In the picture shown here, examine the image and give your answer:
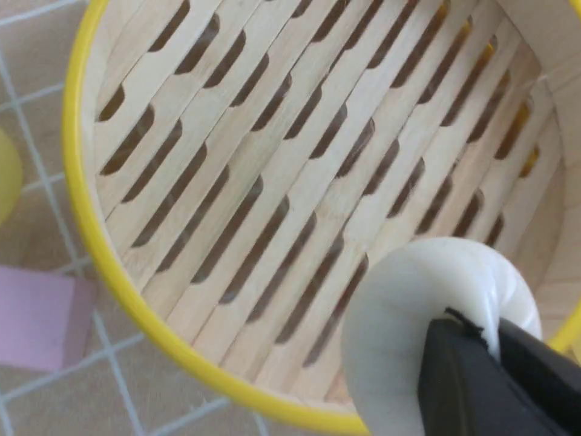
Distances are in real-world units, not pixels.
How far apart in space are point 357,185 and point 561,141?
93mm

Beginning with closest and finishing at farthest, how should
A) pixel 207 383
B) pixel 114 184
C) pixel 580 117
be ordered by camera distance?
pixel 207 383, pixel 114 184, pixel 580 117

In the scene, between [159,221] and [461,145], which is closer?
[159,221]

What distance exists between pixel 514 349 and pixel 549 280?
0.162 meters

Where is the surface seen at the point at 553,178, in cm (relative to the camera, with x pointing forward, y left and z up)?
(24.4, -11.2, 1.7)

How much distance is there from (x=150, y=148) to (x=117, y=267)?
0.057 meters

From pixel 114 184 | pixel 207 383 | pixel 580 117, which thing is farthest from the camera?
pixel 580 117

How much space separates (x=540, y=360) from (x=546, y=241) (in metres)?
0.175

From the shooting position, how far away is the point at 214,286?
210 mm

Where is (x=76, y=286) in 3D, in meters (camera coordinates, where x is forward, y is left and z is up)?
(0.201, 0.080, -0.026)

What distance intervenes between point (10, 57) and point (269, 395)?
0.193 metres

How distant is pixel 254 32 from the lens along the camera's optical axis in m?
0.240

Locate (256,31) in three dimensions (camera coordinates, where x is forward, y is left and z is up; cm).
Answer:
(24.1, 1.5, 8.2)

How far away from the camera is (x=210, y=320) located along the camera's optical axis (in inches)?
8.09

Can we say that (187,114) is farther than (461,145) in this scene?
No

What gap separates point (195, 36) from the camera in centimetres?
22.2

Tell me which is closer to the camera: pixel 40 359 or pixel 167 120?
pixel 40 359

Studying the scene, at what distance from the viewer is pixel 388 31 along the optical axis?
0.256m

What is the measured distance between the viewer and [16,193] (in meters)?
0.222

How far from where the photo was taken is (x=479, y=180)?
0.800ft

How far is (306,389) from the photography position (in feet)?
0.678

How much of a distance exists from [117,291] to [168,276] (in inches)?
1.29

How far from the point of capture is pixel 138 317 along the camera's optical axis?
173 millimetres
